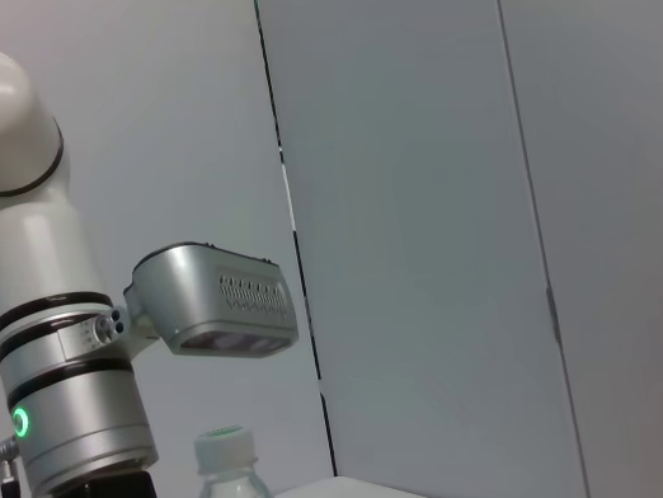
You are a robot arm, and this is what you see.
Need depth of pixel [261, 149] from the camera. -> About 999 millimeters.
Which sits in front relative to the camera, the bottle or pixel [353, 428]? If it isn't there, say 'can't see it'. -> The bottle.
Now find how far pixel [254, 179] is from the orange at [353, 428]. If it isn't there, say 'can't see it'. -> can't see it
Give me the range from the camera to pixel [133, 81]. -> About 935 millimeters.
